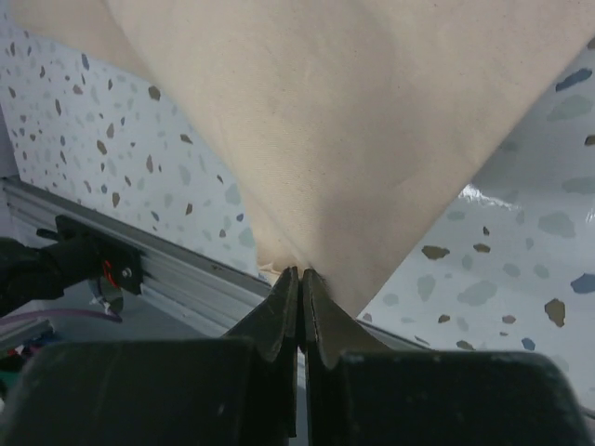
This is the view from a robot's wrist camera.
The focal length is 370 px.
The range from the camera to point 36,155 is 0.561 m.
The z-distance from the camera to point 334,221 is 0.168 m.
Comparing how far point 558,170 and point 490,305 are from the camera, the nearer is point 558,170.
